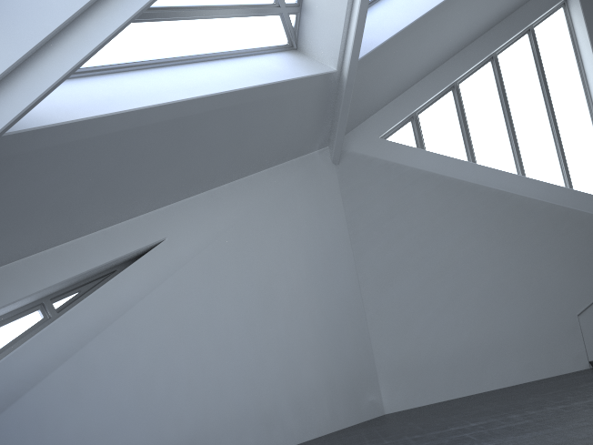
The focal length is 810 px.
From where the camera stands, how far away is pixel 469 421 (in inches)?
470

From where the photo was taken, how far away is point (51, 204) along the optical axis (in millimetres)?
10602

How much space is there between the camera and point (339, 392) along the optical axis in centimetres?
1572

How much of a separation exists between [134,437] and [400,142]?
10671 millimetres

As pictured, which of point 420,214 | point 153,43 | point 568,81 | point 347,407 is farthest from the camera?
point 568,81

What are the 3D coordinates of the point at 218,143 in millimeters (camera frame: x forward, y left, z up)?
(13602, 1291, 1319)

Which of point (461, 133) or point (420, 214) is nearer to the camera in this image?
point (420, 214)

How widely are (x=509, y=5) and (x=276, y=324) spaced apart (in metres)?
10.6

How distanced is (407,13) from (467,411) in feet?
28.4

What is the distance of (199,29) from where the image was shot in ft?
44.2

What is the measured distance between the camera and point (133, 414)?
1108 cm

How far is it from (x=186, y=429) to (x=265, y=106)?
5.77m

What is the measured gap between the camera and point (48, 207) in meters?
10.6

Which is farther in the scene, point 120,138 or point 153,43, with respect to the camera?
point 153,43

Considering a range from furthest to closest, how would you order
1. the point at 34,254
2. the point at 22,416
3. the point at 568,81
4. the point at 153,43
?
the point at 568,81
the point at 153,43
the point at 34,254
the point at 22,416

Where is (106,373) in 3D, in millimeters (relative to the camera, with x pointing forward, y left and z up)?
(10890, 2524, -2018)

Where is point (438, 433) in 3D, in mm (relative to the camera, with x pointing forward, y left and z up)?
(11183, -2000, -2967)

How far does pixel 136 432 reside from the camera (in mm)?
11050

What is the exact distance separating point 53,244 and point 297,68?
6.36 metres

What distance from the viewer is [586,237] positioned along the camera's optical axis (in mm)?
19277

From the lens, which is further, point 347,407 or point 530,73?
point 530,73

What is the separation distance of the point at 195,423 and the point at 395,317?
21.9ft

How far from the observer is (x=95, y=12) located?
366 inches
